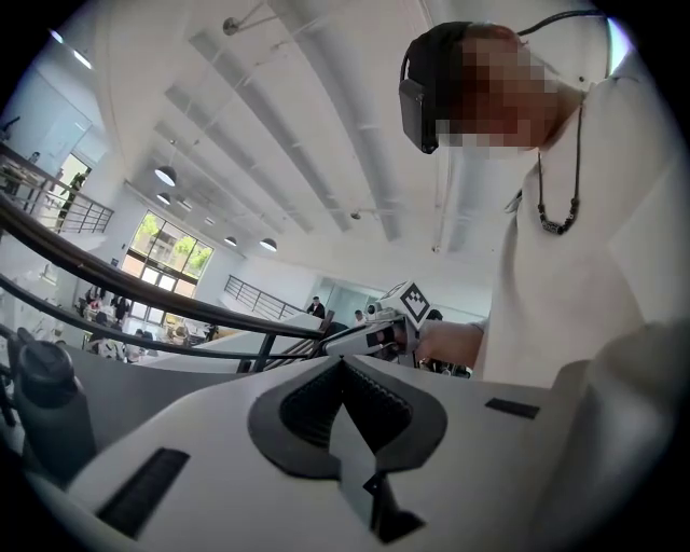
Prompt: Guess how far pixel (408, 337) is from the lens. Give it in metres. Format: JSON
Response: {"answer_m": 0.244}

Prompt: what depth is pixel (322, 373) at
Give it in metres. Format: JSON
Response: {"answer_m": 0.083}

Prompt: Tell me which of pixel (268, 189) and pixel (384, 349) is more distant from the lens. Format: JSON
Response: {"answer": "pixel (268, 189)"}

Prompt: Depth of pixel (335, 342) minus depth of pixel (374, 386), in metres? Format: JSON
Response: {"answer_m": 0.168}

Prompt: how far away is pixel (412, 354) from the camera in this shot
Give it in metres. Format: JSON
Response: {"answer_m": 0.257}

